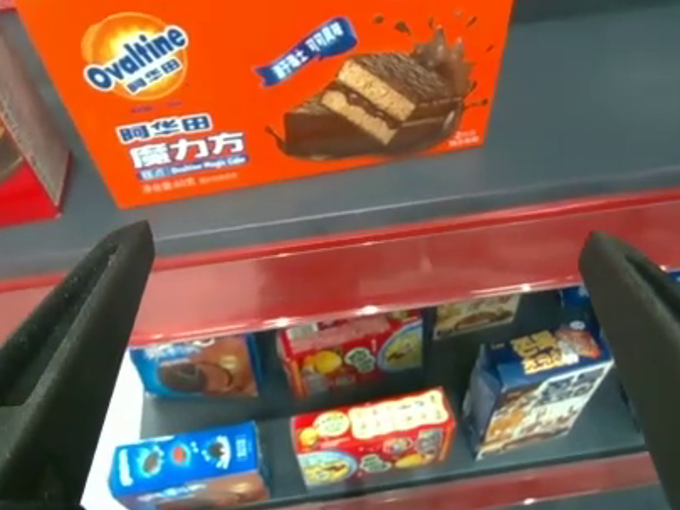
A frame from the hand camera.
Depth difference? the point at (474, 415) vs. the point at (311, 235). Approx. 11.7 inches.
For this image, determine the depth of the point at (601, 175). Approx. 10.0 inches.
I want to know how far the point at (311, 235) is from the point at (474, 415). Approx. 14.5 inches.
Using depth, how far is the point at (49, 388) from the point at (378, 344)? Approx. 20.6 inches.
